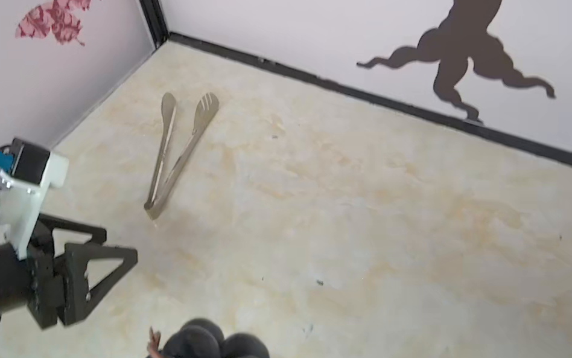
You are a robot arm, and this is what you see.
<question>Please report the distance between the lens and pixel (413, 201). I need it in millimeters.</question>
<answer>Around 577 mm.</answer>
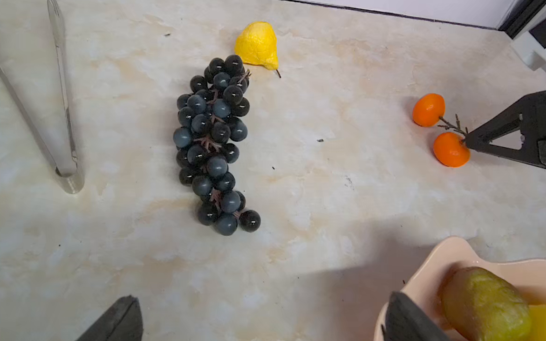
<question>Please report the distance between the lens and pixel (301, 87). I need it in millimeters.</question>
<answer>Around 414 mm.</answer>
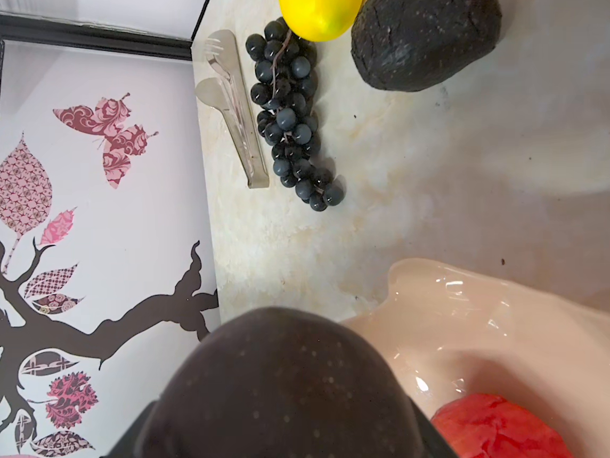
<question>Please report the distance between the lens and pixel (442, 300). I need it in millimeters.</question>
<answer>Around 193 mm.</answer>
